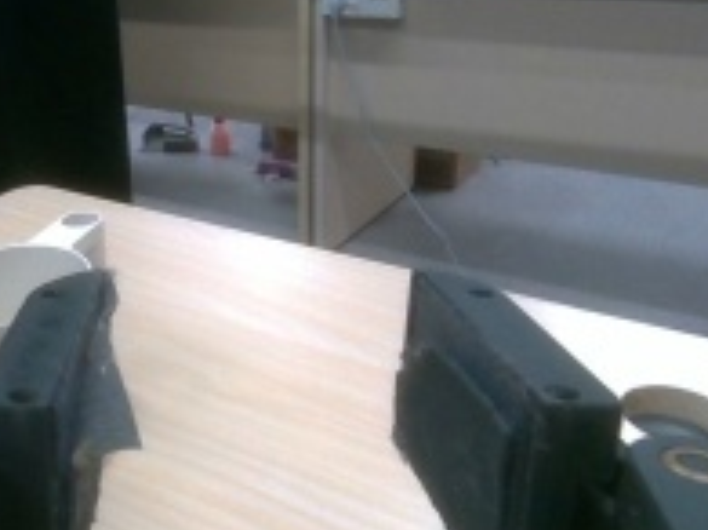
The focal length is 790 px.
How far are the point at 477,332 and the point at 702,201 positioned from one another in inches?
95.16

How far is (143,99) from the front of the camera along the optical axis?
199.1 cm

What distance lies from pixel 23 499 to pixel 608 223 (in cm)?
223.1

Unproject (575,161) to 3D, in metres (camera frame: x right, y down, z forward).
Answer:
(0.415, -0.200, 1.657)

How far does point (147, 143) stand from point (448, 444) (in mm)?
2647

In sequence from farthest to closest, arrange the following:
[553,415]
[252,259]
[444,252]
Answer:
[444,252], [252,259], [553,415]

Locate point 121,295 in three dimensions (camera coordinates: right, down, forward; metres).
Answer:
(-0.154, 0.020, 0.507)

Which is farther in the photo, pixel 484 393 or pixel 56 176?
pixel 56 176

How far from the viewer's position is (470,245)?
6.753 feet

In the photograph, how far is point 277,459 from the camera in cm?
37.1

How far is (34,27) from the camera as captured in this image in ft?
4.205

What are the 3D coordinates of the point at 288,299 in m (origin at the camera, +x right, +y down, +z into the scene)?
(-0.043, 0.022, 0.509)

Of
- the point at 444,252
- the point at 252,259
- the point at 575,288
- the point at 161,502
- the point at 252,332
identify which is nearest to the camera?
the point at 161,502

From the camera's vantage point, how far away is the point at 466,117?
170.9 cm

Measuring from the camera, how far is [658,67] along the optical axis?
4.953 feet

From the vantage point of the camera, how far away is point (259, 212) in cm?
214.7

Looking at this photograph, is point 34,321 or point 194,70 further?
point 194,70

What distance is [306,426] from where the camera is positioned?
0.393m

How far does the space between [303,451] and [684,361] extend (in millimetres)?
218

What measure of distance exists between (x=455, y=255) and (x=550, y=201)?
18.03 inches

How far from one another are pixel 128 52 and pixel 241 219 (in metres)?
0.520

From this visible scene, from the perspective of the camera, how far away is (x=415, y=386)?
0.333 ft

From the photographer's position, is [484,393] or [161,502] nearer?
[484,393]
